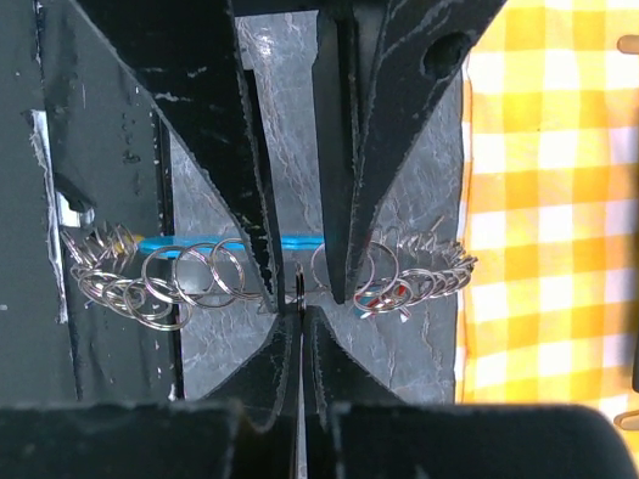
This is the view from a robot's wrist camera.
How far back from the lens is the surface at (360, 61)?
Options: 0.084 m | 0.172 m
0.084 m

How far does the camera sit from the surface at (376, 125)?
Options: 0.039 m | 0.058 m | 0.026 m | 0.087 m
0.087 m

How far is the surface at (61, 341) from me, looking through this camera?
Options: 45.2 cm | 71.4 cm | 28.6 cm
28.6 cm

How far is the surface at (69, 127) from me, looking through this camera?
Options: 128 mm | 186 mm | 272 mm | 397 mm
272 mm

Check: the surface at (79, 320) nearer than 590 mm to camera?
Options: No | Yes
Yes

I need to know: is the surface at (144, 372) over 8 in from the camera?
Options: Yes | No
Yes

